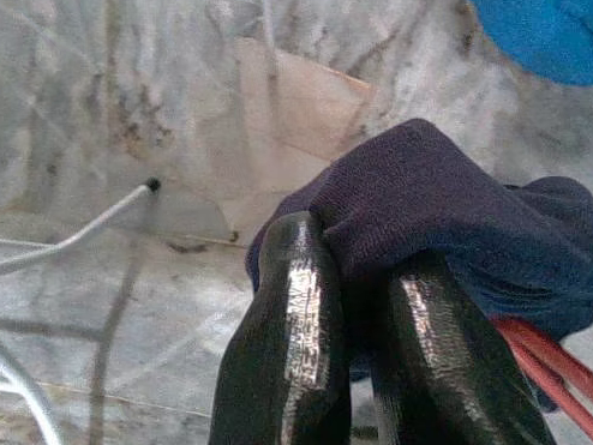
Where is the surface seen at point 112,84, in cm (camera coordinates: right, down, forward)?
(-39.5, -29.7, 104.4)

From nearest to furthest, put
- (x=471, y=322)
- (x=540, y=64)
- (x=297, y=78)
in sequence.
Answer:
(x=471, y=322) → (x=540, y=64) → (x=297, y=78)

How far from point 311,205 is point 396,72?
971mm

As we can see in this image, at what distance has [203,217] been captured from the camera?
94.0cm

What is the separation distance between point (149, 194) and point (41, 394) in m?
0.388

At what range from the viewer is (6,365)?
70.4cm

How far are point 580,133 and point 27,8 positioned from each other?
1.238 metres

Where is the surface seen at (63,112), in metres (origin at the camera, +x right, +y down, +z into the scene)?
(-0.495, -0.235, 1.037)

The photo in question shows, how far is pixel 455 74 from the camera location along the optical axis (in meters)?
0.972

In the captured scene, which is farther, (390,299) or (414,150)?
(414,150)

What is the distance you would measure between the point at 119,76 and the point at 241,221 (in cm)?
43.6

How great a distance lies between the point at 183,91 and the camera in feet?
3.350

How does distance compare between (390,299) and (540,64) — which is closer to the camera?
(390,299)

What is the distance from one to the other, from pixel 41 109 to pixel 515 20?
959 millimetres

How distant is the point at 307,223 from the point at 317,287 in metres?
0.015

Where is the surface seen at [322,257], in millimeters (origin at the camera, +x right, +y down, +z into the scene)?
(4, 5, 71)

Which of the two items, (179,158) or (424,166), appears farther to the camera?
(179,158)

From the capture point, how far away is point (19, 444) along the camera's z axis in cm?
86.1

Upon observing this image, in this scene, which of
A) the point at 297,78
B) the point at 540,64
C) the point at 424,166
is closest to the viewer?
the point at 424,166

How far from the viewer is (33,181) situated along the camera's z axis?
0.998 meters

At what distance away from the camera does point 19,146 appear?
102.4 centimetres

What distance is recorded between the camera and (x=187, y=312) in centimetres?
89.4

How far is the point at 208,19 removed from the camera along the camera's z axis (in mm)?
1069
